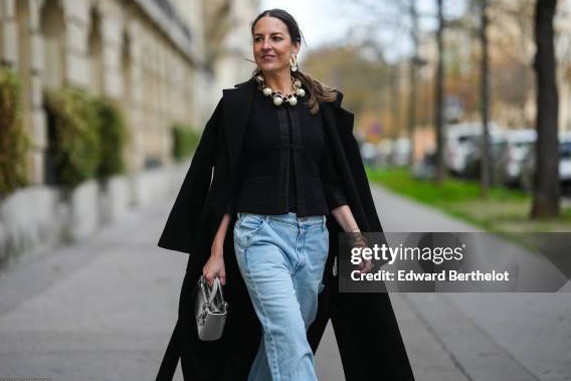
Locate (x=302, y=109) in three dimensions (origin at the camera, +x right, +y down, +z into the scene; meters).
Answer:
(0.06, -0.32, 4.26)

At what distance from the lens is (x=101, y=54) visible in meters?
19.8

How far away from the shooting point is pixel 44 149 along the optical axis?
13.9 m

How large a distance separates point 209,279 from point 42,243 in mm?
9235

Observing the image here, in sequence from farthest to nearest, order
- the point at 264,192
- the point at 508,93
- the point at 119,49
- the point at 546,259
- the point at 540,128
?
the point at 508,93, the point at 119,49, the point at 540,128, the point at 546,259, the point at 264,192

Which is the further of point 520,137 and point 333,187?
point 520,137

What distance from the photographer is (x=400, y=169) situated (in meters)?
58.8

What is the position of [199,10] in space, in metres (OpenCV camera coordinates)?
(-3.71, -7.77, 47.27)

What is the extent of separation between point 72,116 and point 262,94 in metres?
10.4

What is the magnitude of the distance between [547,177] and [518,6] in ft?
38.8

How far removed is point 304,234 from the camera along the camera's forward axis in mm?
4144

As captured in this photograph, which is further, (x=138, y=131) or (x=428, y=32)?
(x=428, y=32)

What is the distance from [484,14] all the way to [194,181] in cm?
2051

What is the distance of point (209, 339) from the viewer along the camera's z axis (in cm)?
418

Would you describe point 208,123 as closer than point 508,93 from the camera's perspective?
Yes

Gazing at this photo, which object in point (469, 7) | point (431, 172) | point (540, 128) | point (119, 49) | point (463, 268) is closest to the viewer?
point (463, 268)

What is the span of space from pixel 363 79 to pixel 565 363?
48199mm

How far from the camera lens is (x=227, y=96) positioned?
13.9ft

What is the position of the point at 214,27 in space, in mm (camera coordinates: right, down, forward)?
(-3350, -7697, 51706)

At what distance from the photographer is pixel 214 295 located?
416 cm

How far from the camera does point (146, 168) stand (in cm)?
2495

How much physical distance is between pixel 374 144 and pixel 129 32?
33316 millimetres

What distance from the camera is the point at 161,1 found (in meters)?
30.6
